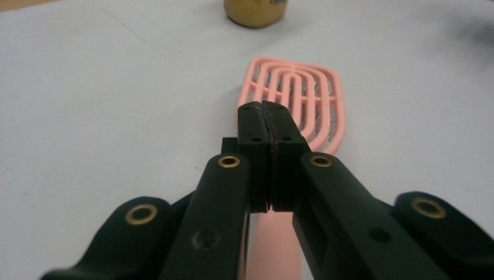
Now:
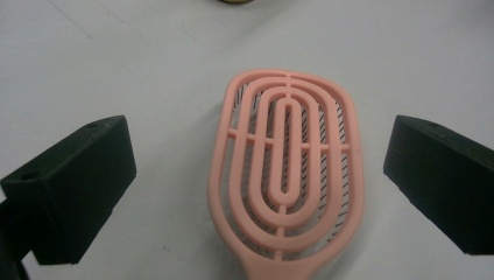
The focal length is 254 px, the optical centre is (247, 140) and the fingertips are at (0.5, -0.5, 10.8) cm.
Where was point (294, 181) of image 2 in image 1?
[296, 116]
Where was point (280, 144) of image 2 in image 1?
[286, 97]
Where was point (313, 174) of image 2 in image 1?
[310, 112]
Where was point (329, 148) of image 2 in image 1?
[321, 99]
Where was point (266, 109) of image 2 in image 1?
[276, 78]
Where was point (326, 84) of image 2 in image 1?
[321, 68]
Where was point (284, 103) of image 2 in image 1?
[290, 75]
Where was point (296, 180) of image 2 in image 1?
[298, 116]
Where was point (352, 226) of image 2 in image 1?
[339, 137]
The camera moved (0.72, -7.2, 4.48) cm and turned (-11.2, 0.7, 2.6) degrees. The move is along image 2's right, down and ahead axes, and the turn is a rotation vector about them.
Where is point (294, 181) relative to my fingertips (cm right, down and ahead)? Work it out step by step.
Match in image 1: (296, 116)
Lens distortion: small
Corrected for the turn = (296, 116) rotated by (11.2, -0.7, -2.6) degrees = (292, 62)
Shift in y = 62 − 181 = -119 px
Pixels from centre = 62 − 140 = -78 px
Depth = (focal length × move down − pixels from centre × move ahead) / shift = (254 × (-7.2) − (-78) × 4.48) / (-119) = (-1828.8 − (-349.44)) / (-119) = -1479.36 / (-119) = 12.4 cm
Right of the camera = (x − centre x) × depth / focal length = (294 − 247) × 12.4 / 254 = 2.3 cm
Down from the camera = (y − centre y) × depth / focal length = (181 − 140) × 12.4 / 254 = 2.0 cm
From the fingertips = (right, down, depth) − fingertips = (2.3, 2.0, 12.4) − (0.5, -0.5, 10.8) = (1.8, 2.5, 1.6) cm
Is that point where the fingertips would close? no
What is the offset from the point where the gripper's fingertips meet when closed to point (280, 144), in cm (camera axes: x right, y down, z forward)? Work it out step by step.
Match in image 1: (286, 97)
Lens distortion: small
Corrected for the turn = (286, 97) rotated by (11.2, -0.7, -2.6) degrees = (282, 42)
Shift in y = 42 − 144 = -102 px
Pixels from centre = 42 − 140 = -98 px
Depth = (focal length × move down − pixels from centre × move ahead) / shift = (254 × (-7.2) − (-98) × 4.48) / (-102) = (-1828.8 − (-439.04)) / (-102) = -1389.76 / (-102) = 13.6 cm
Right of the camera = (x − centre x) × depth / focal length = (280 − 247) × 13.6 / 254 = 1.8 cm
Down from the camera = (y − centre y) × depth / focal length = (144 − 140) × 13.6 / 254 = 0.2 cm
From the fingertips = (right, down, depth) − fingertips = (1.8, 0.2, 13.6) − (0.5, -0.5, 10.8) = (1.3, 0.7, 2.8) cm
Is that point where the fingertips would close? no
